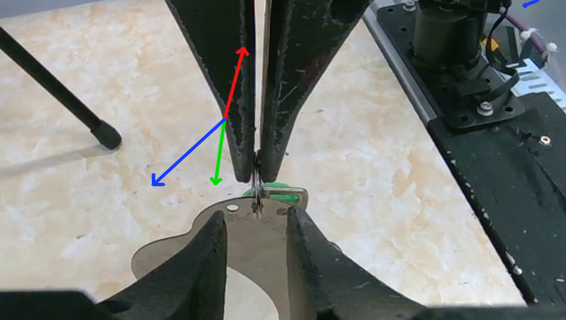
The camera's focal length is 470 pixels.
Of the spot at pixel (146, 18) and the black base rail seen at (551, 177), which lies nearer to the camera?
The black base rail seen at (551, 177).
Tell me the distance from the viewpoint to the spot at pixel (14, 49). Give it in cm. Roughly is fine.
Roughly 35 cm.
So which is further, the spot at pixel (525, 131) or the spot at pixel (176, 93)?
The spot at pixel (176, 93).
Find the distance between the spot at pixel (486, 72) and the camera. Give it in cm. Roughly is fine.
Roughly 45 cm.
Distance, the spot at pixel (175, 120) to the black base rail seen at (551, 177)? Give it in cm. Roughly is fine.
Roughly 32 cm.
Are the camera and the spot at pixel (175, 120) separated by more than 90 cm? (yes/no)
No.
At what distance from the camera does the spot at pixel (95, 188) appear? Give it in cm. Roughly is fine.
Roughly 40 cm.
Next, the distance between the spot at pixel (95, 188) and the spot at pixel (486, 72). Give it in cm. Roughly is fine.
Roughly 37 cm.
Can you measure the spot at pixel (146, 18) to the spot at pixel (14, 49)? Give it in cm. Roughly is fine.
Roughly 24 cm.
